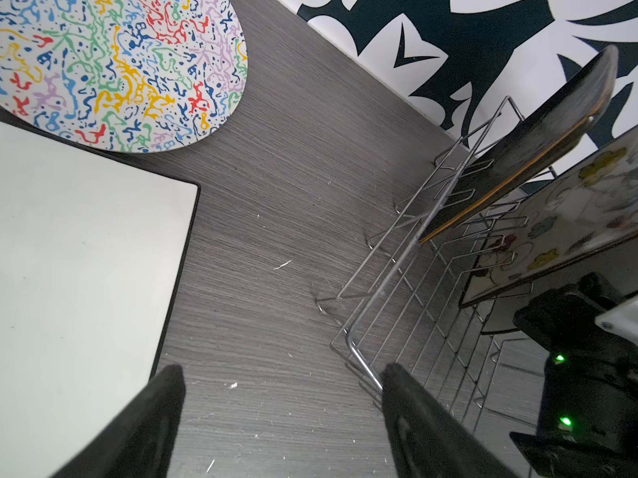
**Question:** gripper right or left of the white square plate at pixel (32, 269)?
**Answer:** right

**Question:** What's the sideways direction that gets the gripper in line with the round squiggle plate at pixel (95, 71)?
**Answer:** left

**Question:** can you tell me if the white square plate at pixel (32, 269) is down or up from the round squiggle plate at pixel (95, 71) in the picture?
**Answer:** down

